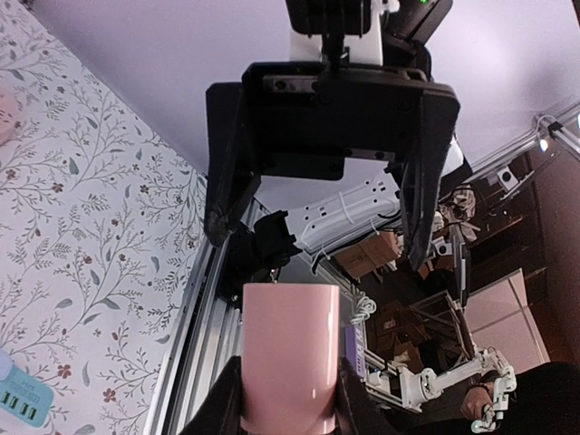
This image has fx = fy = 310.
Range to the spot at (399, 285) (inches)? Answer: 155.2 in
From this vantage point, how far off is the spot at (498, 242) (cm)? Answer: 402.2 cm
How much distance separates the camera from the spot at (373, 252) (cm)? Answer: 91.7 cm
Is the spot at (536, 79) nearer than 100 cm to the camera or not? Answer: yes
